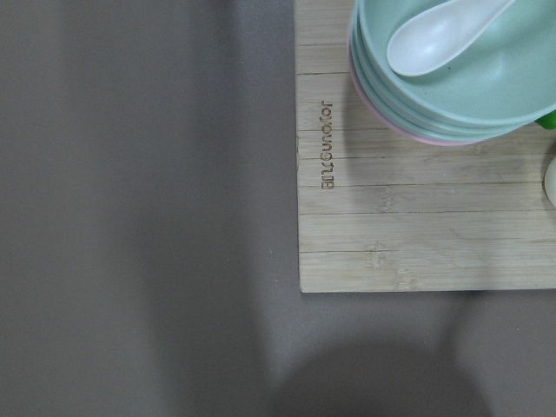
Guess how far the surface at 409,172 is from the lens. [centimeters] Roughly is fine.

Close to 32 cm.

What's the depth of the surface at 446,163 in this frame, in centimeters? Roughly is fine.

The camera is 32 cm from the surface at 446,163.

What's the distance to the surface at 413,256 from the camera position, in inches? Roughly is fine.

I'd estimate 13 in.

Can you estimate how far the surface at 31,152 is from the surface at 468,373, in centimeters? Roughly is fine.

Best guess: 41 cm.

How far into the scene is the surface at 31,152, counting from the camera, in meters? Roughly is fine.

Close to 0.34 m.

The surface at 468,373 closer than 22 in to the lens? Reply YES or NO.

YES

